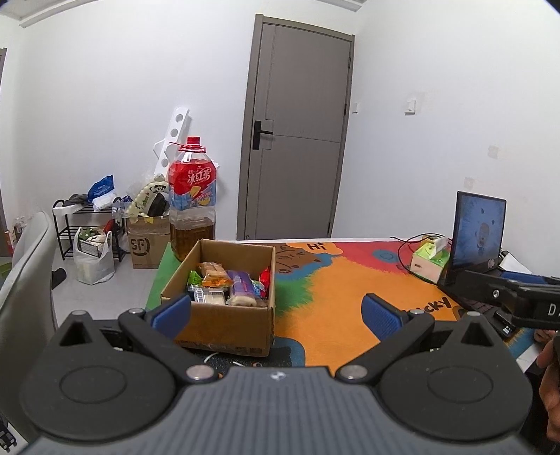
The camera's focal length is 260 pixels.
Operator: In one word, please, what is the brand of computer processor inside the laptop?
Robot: Unknown
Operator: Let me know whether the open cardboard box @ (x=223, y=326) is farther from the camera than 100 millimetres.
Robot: yes
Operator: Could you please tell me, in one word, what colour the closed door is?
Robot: Grey
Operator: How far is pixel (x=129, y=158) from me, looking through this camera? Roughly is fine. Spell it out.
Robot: one thousand seven hundred sixty-seven millimetres
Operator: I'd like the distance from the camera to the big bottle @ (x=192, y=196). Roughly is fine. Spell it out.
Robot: five hundred fifty-four millimetres
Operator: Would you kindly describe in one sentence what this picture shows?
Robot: A room with a closed door and white walls, where a table with a bright cover holds an open cardboard box of packaged items, a large bottle stands behind the box, and a laptop sits at the right, with dark gripper fingers in the foreground.
